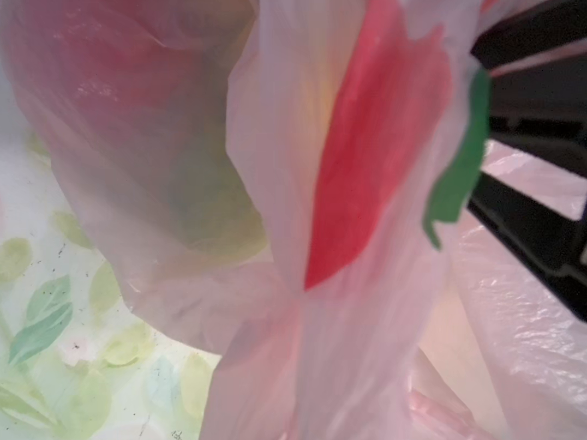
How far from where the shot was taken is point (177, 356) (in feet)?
0.74

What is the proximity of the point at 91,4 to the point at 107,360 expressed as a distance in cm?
18.1

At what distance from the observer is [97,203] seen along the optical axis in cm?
19.9

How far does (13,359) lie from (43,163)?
0.11 m

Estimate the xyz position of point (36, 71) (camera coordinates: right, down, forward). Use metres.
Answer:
(-0.127, -0.067, 0.184)

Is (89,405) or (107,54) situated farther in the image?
(89,405)

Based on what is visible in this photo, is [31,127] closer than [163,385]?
Yes

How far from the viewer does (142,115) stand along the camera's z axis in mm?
198

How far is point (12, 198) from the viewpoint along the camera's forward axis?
0.617 ft

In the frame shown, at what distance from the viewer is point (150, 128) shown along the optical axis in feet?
0.66

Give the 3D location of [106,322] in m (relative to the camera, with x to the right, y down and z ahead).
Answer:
(-0.113, 0.058, 0.211)

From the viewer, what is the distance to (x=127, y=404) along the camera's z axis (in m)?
0.22

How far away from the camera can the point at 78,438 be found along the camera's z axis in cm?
21.6

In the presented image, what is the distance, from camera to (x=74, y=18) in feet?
0.60

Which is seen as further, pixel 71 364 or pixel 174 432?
pixel 174 432

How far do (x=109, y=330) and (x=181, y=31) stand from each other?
0.16 m

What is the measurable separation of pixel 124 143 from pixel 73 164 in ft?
0.09
